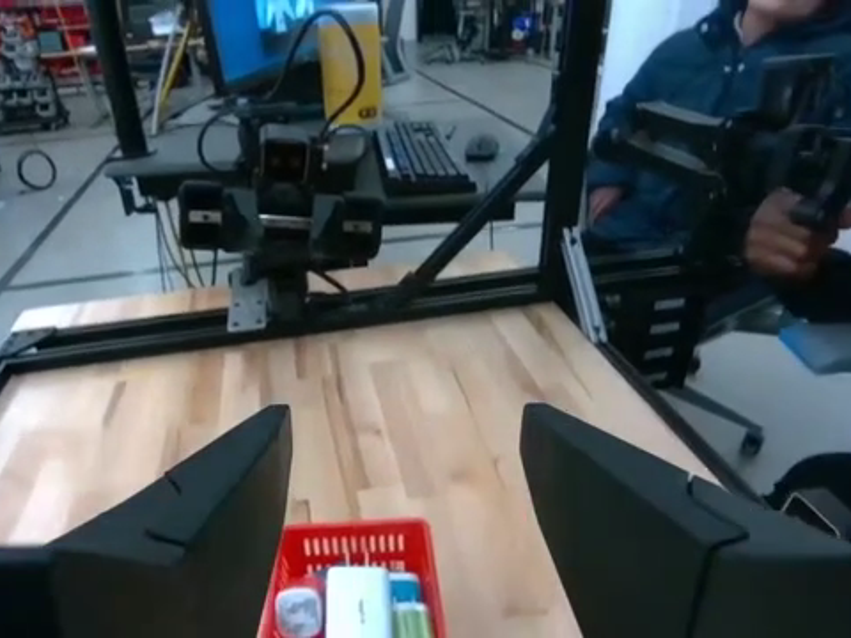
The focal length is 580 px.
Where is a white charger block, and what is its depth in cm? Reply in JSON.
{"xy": [359, 587], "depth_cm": 34.4}
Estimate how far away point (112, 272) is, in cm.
289.7
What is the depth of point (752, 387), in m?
1.799
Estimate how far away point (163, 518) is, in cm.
6.3
